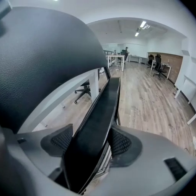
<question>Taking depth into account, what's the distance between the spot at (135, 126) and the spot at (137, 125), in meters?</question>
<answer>0.051 meters</answer>
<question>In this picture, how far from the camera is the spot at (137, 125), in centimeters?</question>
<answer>74.8 centimeters</answer>
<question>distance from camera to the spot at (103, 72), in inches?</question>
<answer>103.8 inches</answer>
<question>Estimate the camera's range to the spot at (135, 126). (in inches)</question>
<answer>29.2 inches</answer>
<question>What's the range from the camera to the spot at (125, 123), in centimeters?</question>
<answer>79.6 centimeters</answer>
